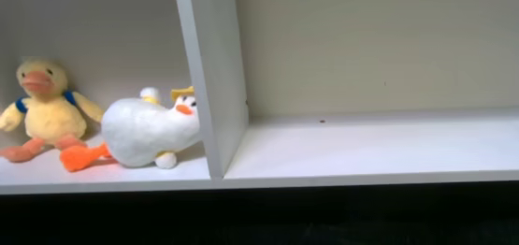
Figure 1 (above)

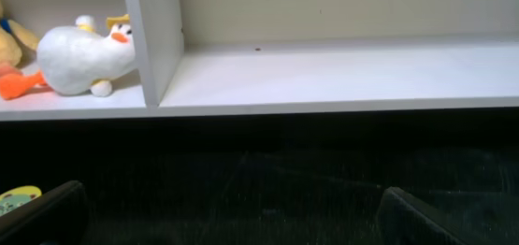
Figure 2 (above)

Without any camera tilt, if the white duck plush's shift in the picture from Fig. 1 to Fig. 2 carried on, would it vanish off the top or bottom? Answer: Top
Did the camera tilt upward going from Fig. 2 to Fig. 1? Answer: Yes
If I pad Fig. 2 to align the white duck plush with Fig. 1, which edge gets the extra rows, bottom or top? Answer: Top
